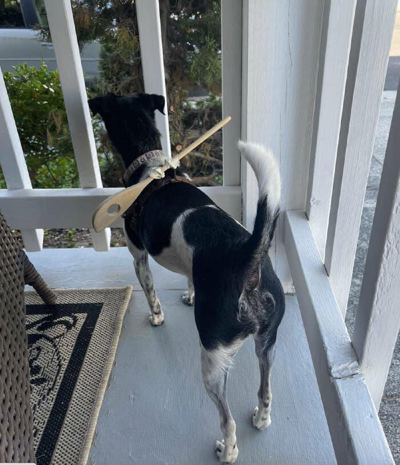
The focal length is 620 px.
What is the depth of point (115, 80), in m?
1.325
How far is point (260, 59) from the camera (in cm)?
103.0
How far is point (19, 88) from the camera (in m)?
1.371
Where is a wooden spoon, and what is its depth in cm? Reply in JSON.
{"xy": [134, 190], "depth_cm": 98.9}
